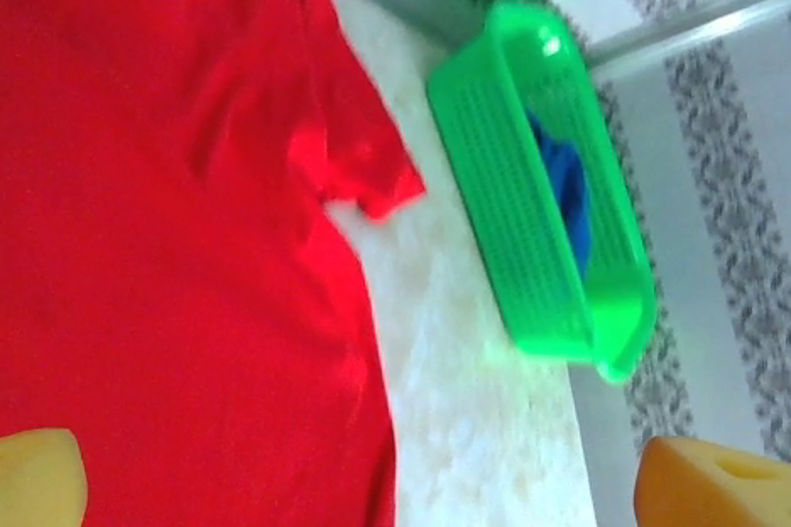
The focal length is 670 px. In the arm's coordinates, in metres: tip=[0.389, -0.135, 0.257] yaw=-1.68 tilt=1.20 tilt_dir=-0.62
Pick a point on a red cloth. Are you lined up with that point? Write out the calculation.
Red cloth: pixel (100, 100)
Where the gripper would land if lowered vertically: left of the picture
Offset right in the picture: about 0.057 m
Offset up in the picture: about 0.212 m
Picture right, in the arm's axes = (cos(yaw), sin(yaw)) = (cos(-1.68), sin(-1.68)) = (-0.109, -0.994)
Picture up, in the arm's axes = (-sin(yaw), cos(yaw)) = (0.994, -0.109)
Move = offset right * picture right + offset up * picture up = 0.057 * (-0.109, -0.994) + 0.212 * (0.994, -0.109) = (0.205, -0.080) m
New position = tip + move = (0.389, -0.135) + (0.205, -0.080) = (0.594, -0.215) m
Distance to move = sqrt(0.205^2 + (-0.080)^2) = 0.220 m
Lined up (within 0.02 m)? 0.220 >= 0.02, so no
